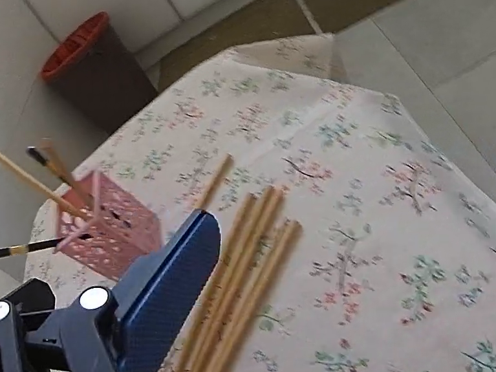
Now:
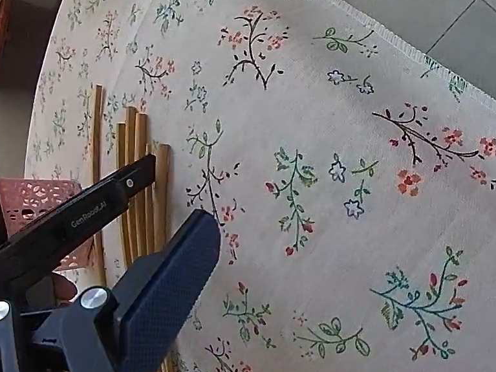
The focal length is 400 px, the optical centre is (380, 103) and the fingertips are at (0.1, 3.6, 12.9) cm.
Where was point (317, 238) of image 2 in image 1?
[432, 315]
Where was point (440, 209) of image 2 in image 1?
out of view
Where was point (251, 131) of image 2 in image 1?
[396, 238]
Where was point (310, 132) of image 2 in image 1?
[447, 250]
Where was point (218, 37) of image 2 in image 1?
[383, 170]
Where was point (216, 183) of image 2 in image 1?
[350, 266]
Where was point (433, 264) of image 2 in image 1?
out of view
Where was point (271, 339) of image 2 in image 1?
out of view
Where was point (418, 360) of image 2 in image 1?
out of view
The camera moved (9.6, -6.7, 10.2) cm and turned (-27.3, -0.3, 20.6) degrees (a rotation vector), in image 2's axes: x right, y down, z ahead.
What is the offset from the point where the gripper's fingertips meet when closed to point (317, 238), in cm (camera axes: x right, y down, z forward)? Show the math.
Match in image 1: (432, 315)
Lens distortion: too large to triangulate
Depth by eye ≈ 18.4 cm
Right of the camera ≈ -3.0 cm
Down from the camera ≈ 6.5 cm
From the fingertips = (right, down, depth) - fingertips = (-3.0, 6.5, 18.4) - (0.1, 3.6, 12.9) = (-3.1, 2.9, 5.5) cm
Would closing now pinch that exact spot? no
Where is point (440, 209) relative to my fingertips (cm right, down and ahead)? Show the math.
Match in image 1: out of view, so can't triangulate
Depth by eye ≈ 15.9 cm
Right of the camera ≈ 2.5 cm
Down from the camera ≈ 4.4 cm
From the fingertips = (right, down, depth) - fingertips = (2.5, 4.4, 15.9) - (0.1, 3.6, 12.9) = (2.4, 0.8, 3.0) cm
Would closing now pinch that exact spot? no
